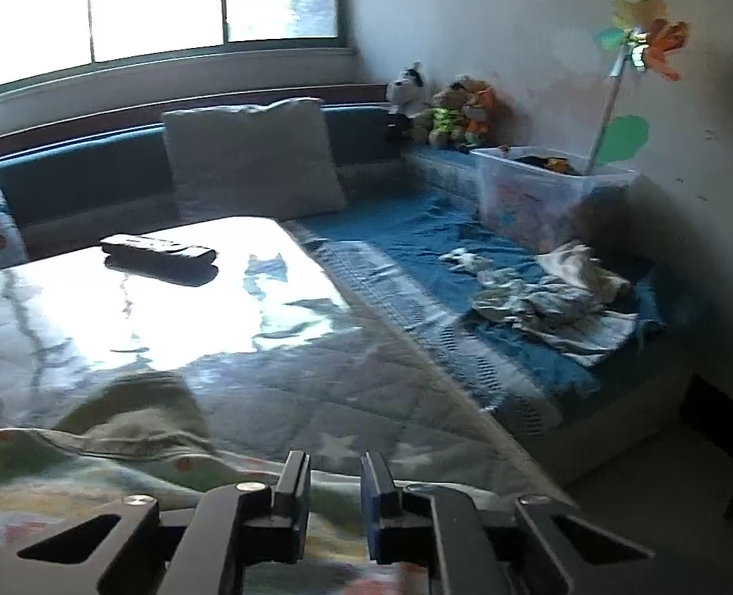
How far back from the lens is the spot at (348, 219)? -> 176.6 cm
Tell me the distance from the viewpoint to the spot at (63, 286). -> 47.3 cm
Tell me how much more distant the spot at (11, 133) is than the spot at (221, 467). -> 173.7 cm
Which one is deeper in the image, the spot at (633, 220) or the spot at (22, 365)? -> the spot at (633, 220)
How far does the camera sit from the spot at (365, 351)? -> 34.8 cm
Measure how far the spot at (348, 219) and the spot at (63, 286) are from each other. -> 134.2 cm
